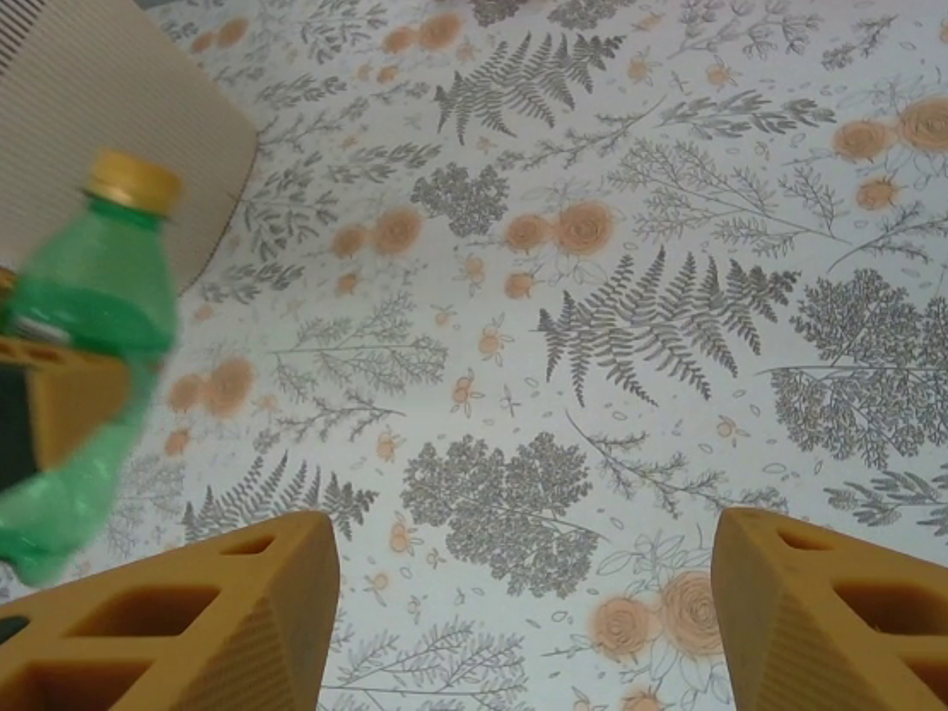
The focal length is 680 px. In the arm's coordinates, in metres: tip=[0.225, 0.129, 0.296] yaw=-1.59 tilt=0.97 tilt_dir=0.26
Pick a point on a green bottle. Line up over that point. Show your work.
Green bottle: at (96, 287)
Spot straight below the gripper: (736, 603)
Gap right in the image ≈ -0.179 m
Gap up in the image ≈ 0.096 m
Image right, in the arm's axes = (cos(yaw), sin(yaw)) = (cos(-1.59), sin(-1.59)) = (-0.019, -1.000)
Image up, in the arm's axes = (-sin(yaw), cos(yaw)) = (1.000, -0.019)
Move = gap right · image right + gap up · image up = -0.179 · (-0.019, -1.000) + 0.096 · (1.000, -0.019) = (0.099, 0.177) m
New position = tip + move = (0.225, 0.129) + (0.099, 0.177) = (0.324, 0.306) m
Length of the move = √(0.099² + 0.177²) = 0.203 m
Already lined up (within 0.02 m)? 0.203 ≥ 0.02, so no
